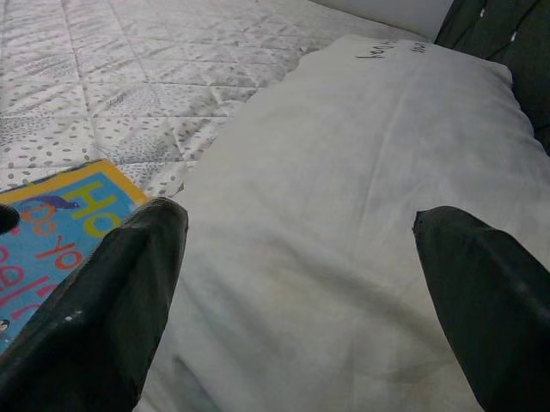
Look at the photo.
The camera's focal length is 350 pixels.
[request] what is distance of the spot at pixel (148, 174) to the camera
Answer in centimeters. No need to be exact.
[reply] Estimated at 41 centimeters.
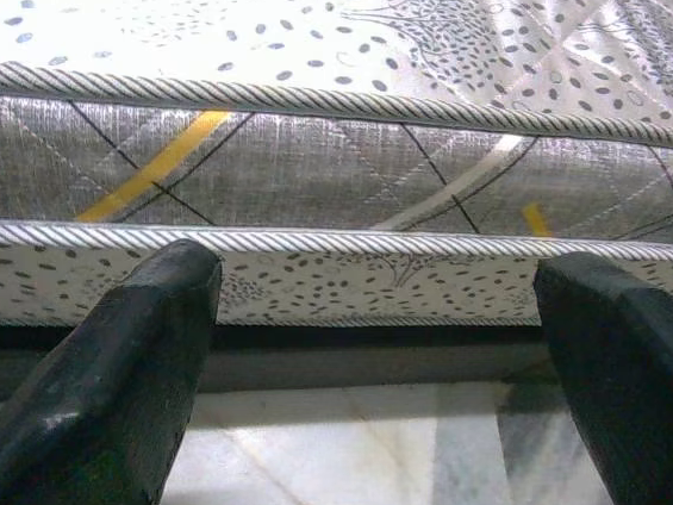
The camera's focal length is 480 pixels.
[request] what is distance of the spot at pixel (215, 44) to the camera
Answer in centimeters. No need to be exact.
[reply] Estimated at 22 centimeters.
